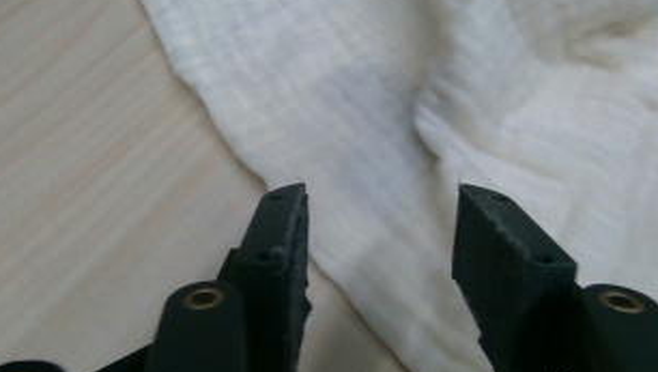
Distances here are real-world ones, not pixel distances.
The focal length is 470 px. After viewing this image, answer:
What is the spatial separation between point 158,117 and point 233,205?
47 mm

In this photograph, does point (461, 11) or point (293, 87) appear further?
point (293, 87)

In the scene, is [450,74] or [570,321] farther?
[450,74]

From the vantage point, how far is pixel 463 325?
0.434ft

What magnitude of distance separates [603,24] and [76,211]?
200 millimetres

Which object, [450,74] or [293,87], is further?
[293,87]

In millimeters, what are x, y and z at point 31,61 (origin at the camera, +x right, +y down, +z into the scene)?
(-115, -48, 182)

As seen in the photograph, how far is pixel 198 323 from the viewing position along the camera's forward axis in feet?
0.21

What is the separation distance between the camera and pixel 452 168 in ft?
0.52

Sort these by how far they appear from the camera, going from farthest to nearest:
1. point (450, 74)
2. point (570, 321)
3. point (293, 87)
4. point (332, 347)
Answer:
point (293, 87)
point (450, 74)
point (332, 347)
point (570, 321)

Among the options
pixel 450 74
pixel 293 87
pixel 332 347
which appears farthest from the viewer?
pixel 293 87

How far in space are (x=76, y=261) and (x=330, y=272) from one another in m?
0.08

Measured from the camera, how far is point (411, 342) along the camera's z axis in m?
0.13

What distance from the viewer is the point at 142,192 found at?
6.06 inches

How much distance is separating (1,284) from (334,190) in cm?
10.4

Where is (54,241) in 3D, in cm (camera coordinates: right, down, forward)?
(-8.5, 1.7, 14.5)

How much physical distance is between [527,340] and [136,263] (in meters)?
0.11

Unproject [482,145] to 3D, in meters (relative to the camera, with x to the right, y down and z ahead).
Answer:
(0.055, -0.014, 0.164)

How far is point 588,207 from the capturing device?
0.15m

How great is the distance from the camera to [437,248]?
0.14 metres

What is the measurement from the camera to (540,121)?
0.17m

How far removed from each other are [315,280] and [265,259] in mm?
65

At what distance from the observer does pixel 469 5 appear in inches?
5.75
